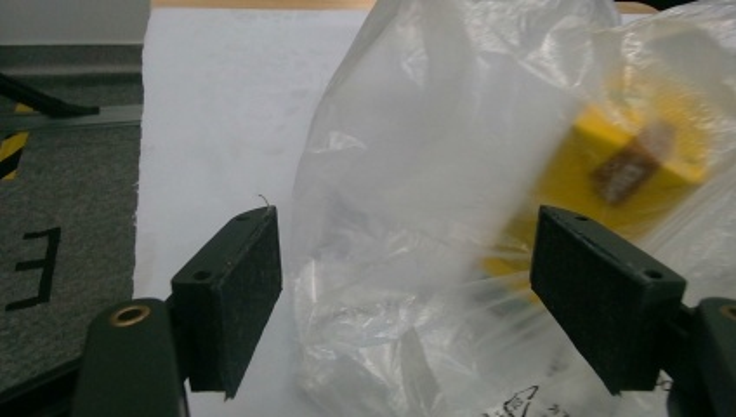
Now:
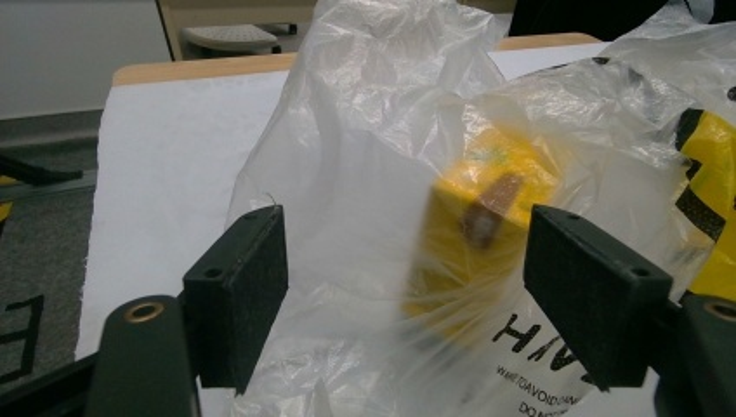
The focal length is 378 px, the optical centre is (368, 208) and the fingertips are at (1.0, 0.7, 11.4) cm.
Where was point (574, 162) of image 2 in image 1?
out of view
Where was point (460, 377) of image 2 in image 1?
[549, 346]
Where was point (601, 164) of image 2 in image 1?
out of view
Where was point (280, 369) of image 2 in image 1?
[350, 316]
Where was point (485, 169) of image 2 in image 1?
[647, 109]
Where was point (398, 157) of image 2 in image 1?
[546, 86]
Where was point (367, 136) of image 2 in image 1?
[504, 60]
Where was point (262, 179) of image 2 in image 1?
[350, 108]
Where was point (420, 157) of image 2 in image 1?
[577, 88]
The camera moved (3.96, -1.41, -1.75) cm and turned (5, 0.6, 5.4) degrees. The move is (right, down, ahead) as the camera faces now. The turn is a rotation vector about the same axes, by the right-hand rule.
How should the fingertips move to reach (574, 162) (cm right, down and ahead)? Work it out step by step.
Match in image 1: out of view, so can't triangulate
Depth by eye ≈ 14.1 cm
Right of the camera = (x - centre x) * depth / focal length = (574 - 368) * 14.1 / 378 = 7.7 cm
Down from the camera = (y - centre y) * depth / focal length = (162 - 208) * 14.1 / 378 = -1.7 cm
From the fingertips = (right, down, depth) - fingertips = (7.7, -1.7, 14.1) - (1.0, 0.7, 11.4) = (6.7, -2.4, 2.7) cm
Between the fingers? no
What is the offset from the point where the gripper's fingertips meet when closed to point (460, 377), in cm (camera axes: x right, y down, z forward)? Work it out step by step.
Match in image 1: (549, 346)
Lens distortion: small
Without the rotation = (549, 346) rotated by (-5, -0.6, -5.4) degrees = (564, 366)
Parallax in x = 564 - 460 = 104 px
Pixels from centre = 564 - 368 = 196 px
Depth = (focal length * move right - pixels from centre * move ahead) / parallax = (378 * 3.96 - 196 * (-1.75)) / 104 = (1496.88 - (-343)) / 104 = 1839.88 / 104 = 17.7 cm
Right of the camera = (x - centre x) * depth / focal length = (460 - 368) * 17.7 / 378 = 4.3 cm
Down from the camera = (y - centre y) * depth / focal length = (377 - 208) * 17.7 / 378 = 7.9 cm
From the fingertips = (right, down, depth) - fingertips = (4.3, 7.9, 17.7) - (1.0, 0.7, 11.4) = (3.3, 7.2, 6.3) cm
Between the fingers? no
